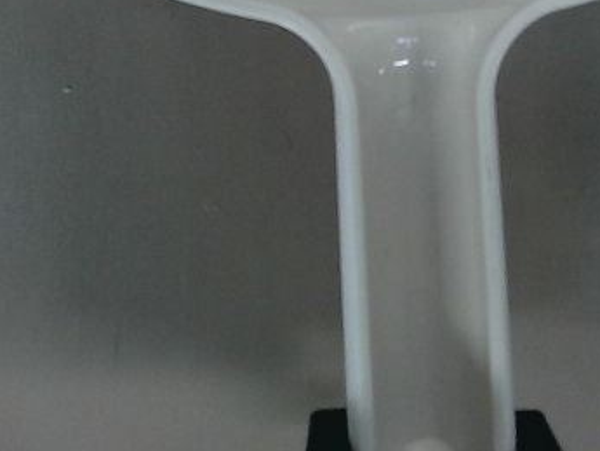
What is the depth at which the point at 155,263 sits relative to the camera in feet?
0.768

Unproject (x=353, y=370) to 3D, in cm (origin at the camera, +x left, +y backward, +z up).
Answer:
(-1.0, -15.0, -2.7)

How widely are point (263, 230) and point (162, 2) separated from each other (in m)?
0.068

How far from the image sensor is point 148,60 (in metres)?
0.223

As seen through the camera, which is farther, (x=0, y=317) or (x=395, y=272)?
(x=0, y=317)

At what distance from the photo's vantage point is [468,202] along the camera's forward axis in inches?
6.01

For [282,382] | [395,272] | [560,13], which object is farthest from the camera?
[282,382]

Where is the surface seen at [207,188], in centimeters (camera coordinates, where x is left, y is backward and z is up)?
(2.6, -22.9, 1.0)

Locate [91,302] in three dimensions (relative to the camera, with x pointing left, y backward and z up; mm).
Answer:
(59, -238, -22)

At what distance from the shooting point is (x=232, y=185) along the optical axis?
0.228 meters

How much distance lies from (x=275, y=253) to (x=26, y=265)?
0.071 metres

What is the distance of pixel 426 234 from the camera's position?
0.153 metres

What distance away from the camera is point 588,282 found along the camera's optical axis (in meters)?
0.226

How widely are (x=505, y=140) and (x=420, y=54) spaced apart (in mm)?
72

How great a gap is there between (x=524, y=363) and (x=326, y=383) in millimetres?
58

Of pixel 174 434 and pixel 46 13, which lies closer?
pixel 46 13

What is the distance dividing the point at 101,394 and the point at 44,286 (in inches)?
1.40

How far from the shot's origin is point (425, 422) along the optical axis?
150 mm

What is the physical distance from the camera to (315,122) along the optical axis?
223 millimetres

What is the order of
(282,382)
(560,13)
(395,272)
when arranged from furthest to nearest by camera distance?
(282,382), (560,13), (395,272)

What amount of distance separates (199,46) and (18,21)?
1.94 inches

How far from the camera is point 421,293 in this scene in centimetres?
15.3

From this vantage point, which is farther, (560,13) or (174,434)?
(174,434)
